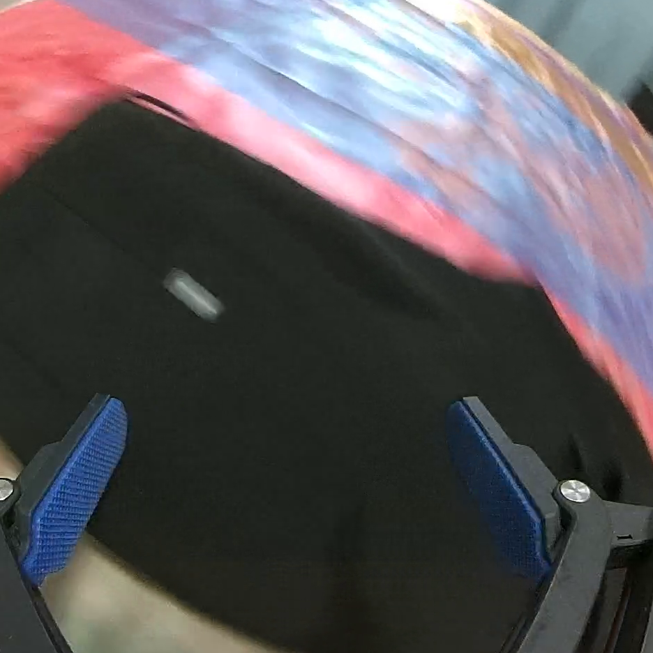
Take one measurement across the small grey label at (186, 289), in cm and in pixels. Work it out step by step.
Real span: about 3.1 cm
Endpoints: (166, 273), (218, 316)
Apparent span = sqrt((218 - 166)^2 + (316 - 273)^2) = 67 px
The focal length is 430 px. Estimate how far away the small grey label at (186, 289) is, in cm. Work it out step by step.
Depth = focal length * real span / apparent span = 430 * 3.1 / 67 = 19.9 cm
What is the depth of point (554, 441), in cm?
20.2
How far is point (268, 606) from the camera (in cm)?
12.6
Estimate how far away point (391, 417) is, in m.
0.183
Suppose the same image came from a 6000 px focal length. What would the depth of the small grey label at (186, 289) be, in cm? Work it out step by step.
Depth = focal length * real span / apparent span = 6000 * 3.1 / 67 = 277.6 cm
